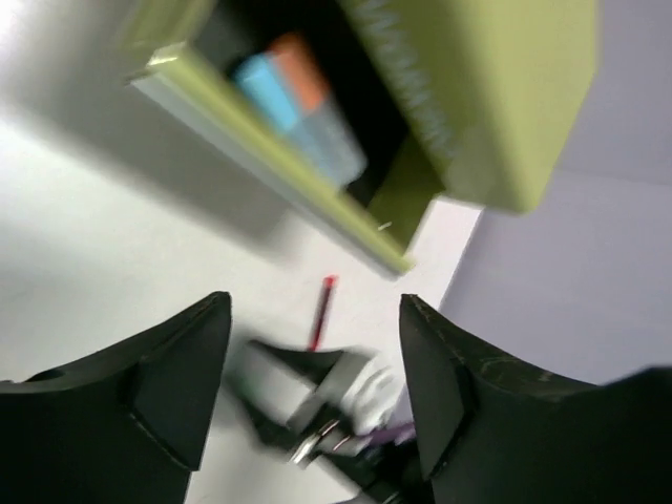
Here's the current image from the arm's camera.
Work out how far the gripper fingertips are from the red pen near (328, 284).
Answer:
34.0cm
